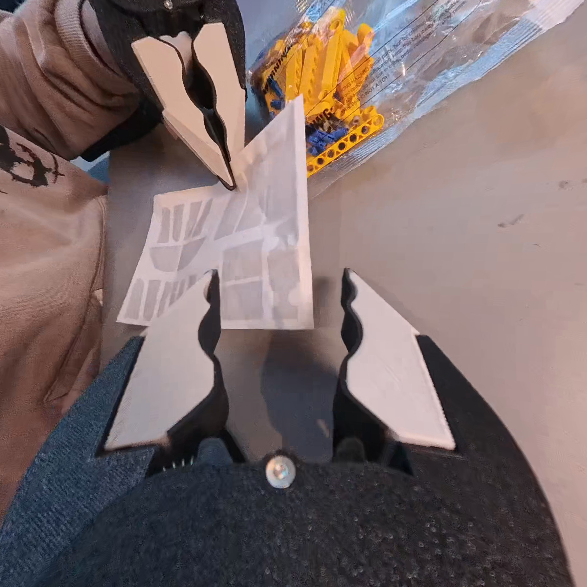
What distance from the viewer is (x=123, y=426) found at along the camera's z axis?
0.06m

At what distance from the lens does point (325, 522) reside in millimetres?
44

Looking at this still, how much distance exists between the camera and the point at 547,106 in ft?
0.51

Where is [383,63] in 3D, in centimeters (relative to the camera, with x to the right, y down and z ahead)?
(5.4, -13.9, 16.8)

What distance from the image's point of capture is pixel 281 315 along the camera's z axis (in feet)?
0.48

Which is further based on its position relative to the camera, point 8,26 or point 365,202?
point 8,26

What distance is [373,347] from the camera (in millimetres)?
86

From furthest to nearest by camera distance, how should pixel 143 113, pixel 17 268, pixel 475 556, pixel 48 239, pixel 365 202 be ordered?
pixel 143 113
pixel 48 239
pixel 17 268
pixel 365 202
pixel 475 556

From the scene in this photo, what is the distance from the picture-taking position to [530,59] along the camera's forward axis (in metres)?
0.17

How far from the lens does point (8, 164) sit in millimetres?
266

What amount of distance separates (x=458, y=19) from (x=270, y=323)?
0.623 ft

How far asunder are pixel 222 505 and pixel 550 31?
281mm

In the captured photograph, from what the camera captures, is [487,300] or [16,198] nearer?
[487,300]

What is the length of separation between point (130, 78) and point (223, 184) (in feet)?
0.28

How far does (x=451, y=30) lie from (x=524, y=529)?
21.3 cm

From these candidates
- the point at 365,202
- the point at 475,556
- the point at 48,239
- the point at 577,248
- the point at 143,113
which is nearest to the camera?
the point at 475,556

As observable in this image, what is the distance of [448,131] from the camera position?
0.570 ft

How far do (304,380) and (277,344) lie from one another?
2.9cm

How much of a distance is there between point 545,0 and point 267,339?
0.713ft

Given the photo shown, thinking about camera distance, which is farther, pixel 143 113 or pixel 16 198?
pixel 143 113

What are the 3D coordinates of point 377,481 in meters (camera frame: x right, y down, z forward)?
(0.016, 0.035, 0.050)

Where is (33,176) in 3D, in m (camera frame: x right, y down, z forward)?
(-0.282, -0.127, 0.284)

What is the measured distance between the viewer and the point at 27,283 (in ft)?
0.71
